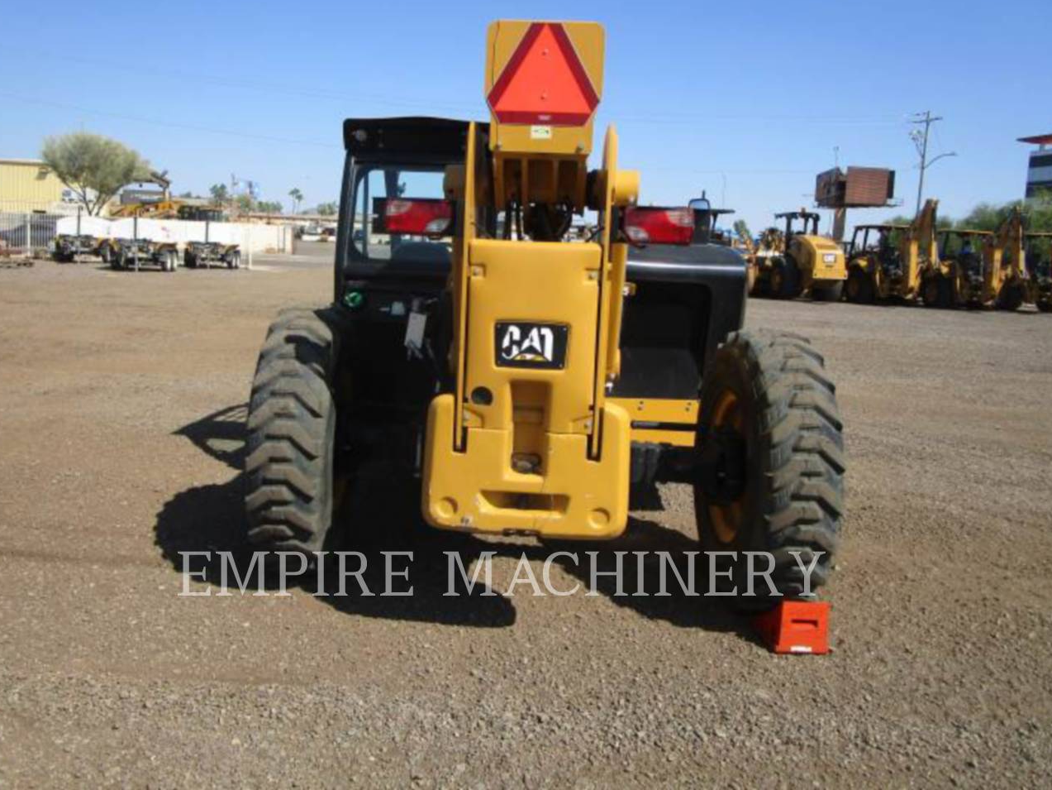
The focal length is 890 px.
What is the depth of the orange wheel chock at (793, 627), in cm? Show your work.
Opposite edges: (757, 626), (829, 626)
True span ≈ 31.3 cm
Span in pixels = 829 - 757 = 72 px
Depth = focal length * true span / span in pixels = 890 * 31.3 / 72 = 386.9 cm
